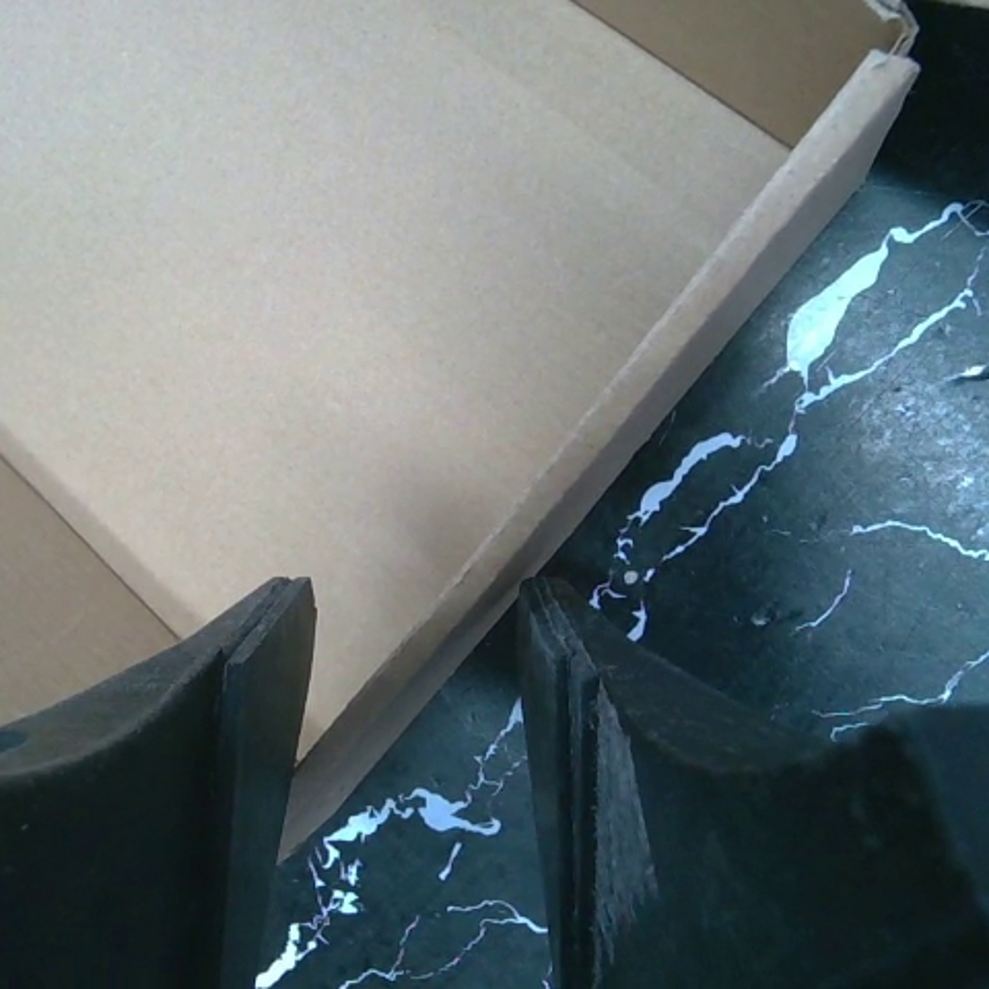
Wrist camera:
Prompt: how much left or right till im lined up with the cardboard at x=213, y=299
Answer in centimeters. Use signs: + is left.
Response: 5.0

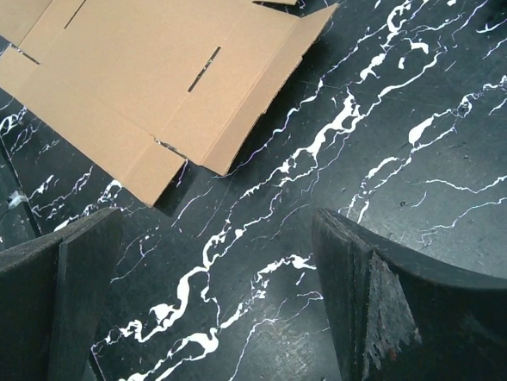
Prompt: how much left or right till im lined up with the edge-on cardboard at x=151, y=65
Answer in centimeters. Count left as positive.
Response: 8.0

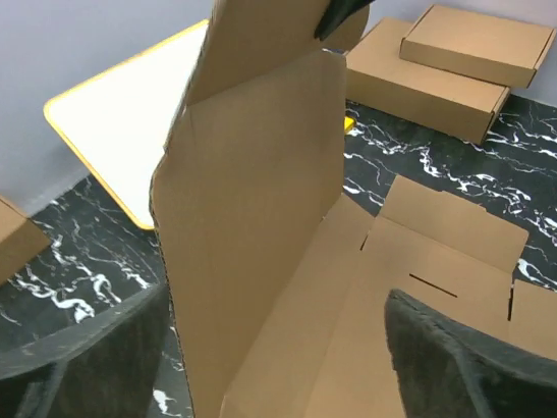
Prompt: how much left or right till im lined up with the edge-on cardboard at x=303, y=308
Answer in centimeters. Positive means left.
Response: -2.8

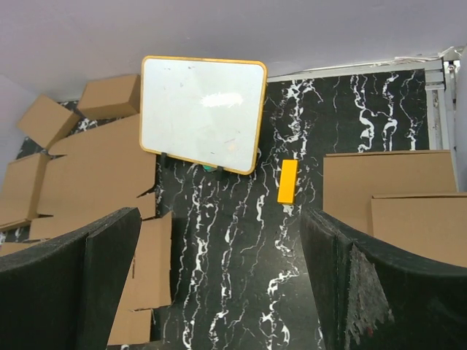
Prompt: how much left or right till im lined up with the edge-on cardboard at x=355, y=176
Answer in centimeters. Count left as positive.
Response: -20.6

